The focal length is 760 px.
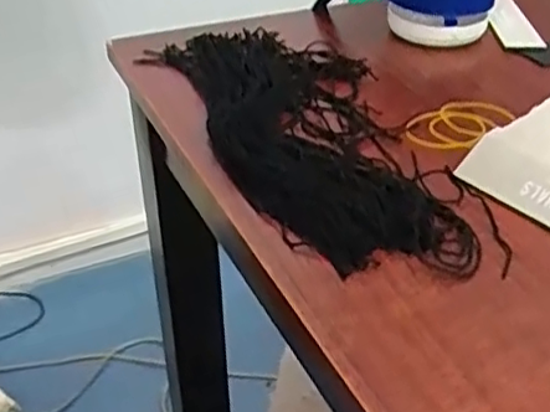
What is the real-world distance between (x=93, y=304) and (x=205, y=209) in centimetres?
94.2

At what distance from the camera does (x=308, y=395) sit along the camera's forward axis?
0.666 meters

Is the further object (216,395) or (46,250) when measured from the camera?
(46,250)

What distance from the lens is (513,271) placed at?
366 mm

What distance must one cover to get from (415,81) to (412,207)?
0.224 meters

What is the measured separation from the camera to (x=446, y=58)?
1.968 feet

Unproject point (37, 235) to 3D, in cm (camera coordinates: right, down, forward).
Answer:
(-43.7, 5.4, 138.8)

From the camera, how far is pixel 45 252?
1.431 metres

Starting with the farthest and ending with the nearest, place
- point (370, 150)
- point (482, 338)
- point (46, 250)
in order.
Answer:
point (46, 250) > point (370, 150) > point (482, 338)

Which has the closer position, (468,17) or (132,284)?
(468,17)

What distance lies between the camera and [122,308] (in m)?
1.442

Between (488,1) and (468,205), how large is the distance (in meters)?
0.256

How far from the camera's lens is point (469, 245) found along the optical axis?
0.380 m

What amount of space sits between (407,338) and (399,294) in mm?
33

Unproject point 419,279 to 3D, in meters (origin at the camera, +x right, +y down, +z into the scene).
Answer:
(0.068, 0.035, 0.360)

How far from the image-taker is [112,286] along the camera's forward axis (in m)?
1.465

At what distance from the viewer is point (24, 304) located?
143.6 centimetres

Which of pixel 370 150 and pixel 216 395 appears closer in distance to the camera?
pixel 370 150

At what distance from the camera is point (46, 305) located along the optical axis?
1.447 m

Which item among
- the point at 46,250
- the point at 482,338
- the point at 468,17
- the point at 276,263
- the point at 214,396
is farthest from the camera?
the point at 46,250

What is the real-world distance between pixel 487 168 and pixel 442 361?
0.166 m

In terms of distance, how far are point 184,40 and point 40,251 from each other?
3.017ft

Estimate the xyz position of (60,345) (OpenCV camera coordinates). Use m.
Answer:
(-0.406, 0.264, 1.424)
